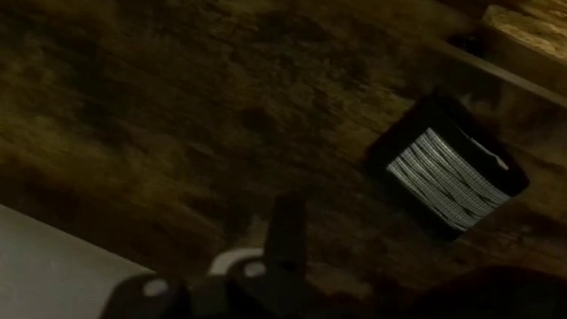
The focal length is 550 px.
- At what distance from the camera does point (15,252) appear? Give it in m.
- Point (15,252) lies at roughly 0.630 metres from the camera.
- Looking at this photo, what's the depth of point (66,33)? Give it in m.
- The photo places point (66,33) at a depth of 0.538 metres.
- Tell me whether point (420,133) is closer to the camera than point (51,20). Write 1 for yes and 0 for no.
- 1
- camera to point (309,151) distance pls
Give it in m.
- Measured from the camera, point (309,151) is 0.512 metres away.
- What depth does the camera see point (291,116) at? Give it in m.
- The distance between the lens and point (291,116) is 0.504 metres.
